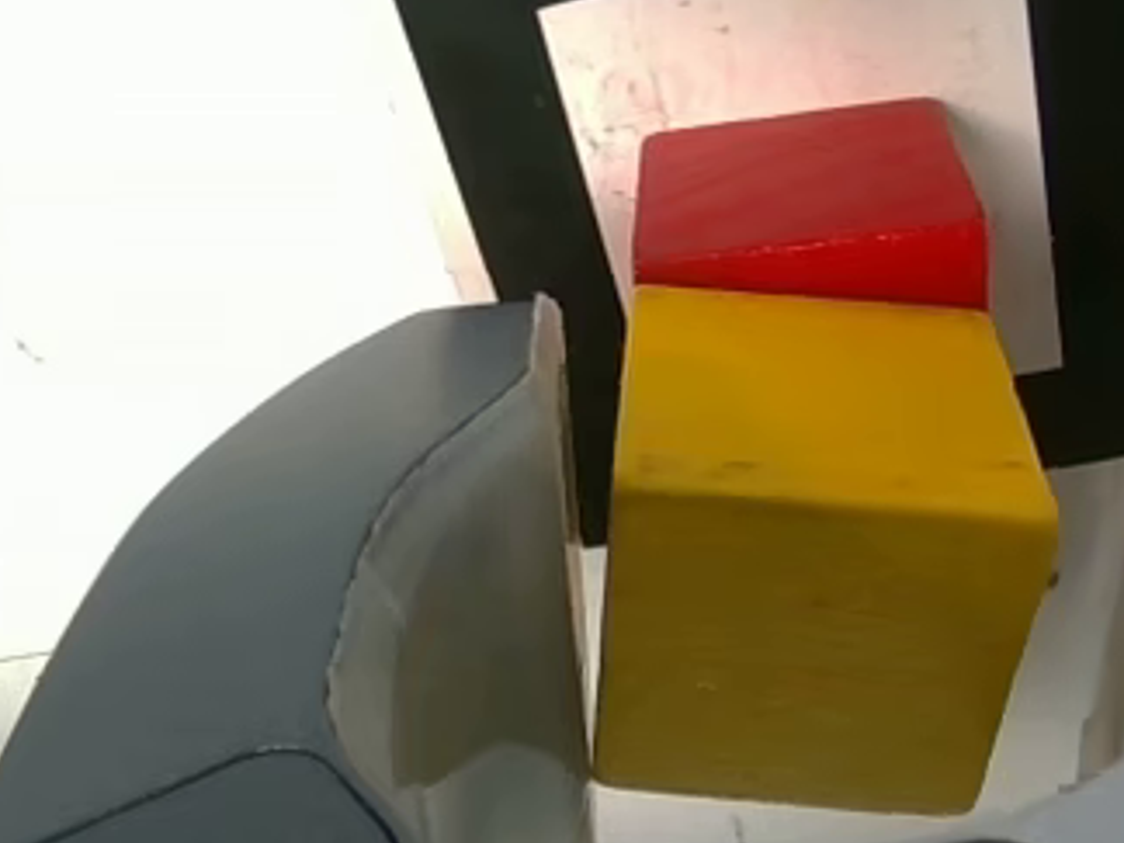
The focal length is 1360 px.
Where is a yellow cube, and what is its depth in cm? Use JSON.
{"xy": [830, 501], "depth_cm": 11.8}
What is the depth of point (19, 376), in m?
0.220
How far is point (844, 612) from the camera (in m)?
0.123
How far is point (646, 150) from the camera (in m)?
0.182
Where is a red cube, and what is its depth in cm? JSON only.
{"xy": [848, 206], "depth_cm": 15.6}
